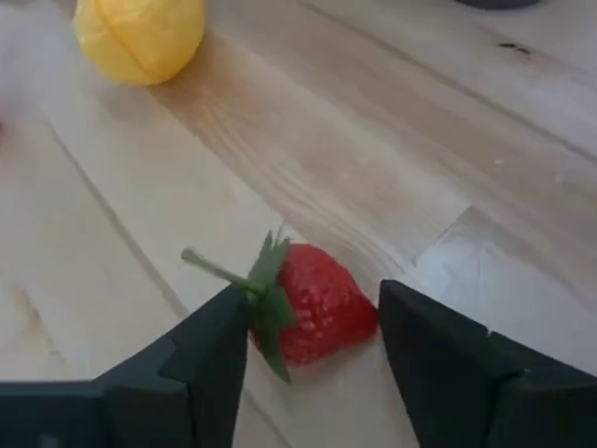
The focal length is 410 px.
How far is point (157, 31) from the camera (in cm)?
14.9
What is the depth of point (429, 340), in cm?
7.8
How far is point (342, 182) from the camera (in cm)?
13.9
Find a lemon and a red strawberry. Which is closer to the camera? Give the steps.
Lemon: at (138, 35), depth: about 14.9 cm
Red strawberry: at (315, 312), depth: about 10.5 cm
Compare the depths: 10.5 < 14.9
Closer: red strawberry
